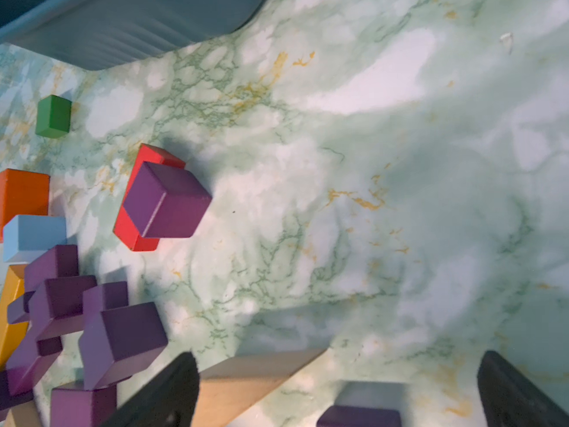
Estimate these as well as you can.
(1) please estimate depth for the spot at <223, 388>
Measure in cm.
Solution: 12.5 cm.
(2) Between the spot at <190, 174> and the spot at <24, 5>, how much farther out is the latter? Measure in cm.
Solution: 6.9 cm.
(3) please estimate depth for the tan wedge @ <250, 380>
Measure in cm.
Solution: 11.8 cm.
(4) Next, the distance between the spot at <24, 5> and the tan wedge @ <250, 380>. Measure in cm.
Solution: 31.8 cm.
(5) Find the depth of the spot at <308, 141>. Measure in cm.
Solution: 14.7 cm.
